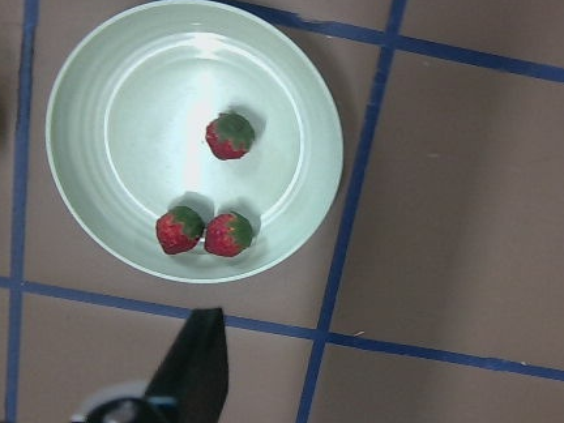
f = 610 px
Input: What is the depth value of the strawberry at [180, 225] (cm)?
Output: Roughly 42.7 centimeters.
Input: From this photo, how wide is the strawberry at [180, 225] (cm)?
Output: Roughly 3.3 centimeters.
